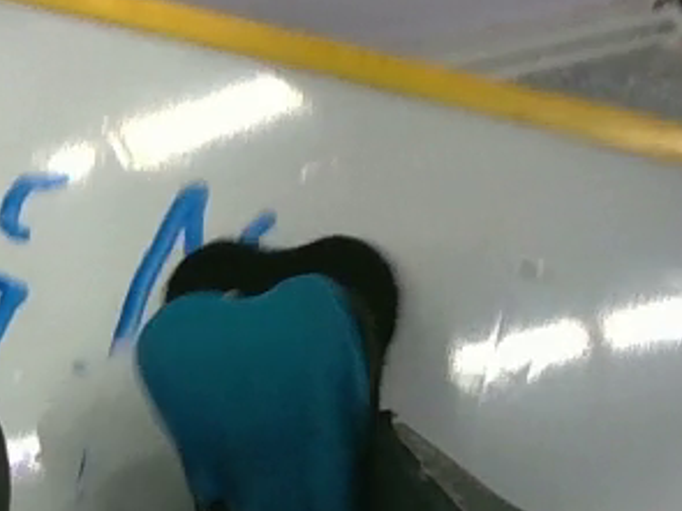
From where this photo was taken, how far away is the blue eraser at (273,470)?

5.7 in

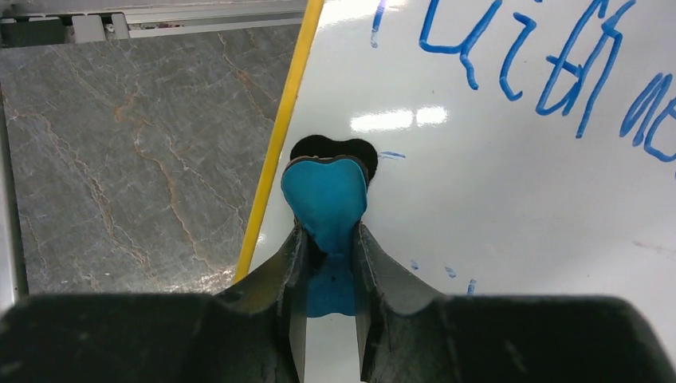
From where this photo was taken, how far away is the spot at pixel (538,112)?

6.0 in

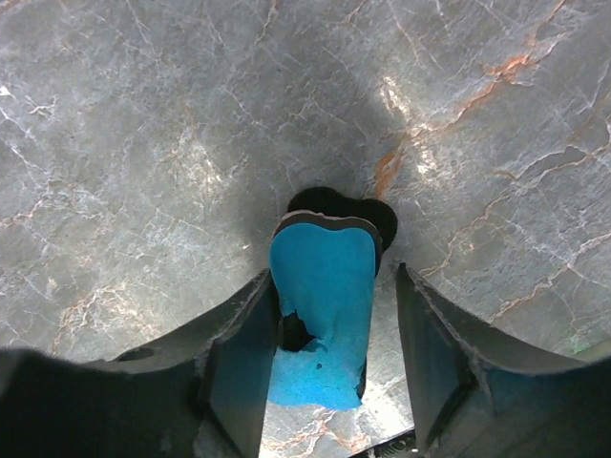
From where this photo was taken, how far away is the spot at pixel (513,50)?

4.8 in

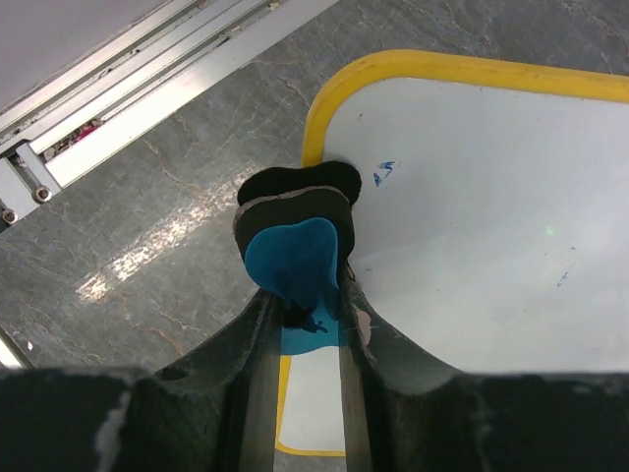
From where this photo was taken, how far away is the eraser at (295,251)?

5.0 in

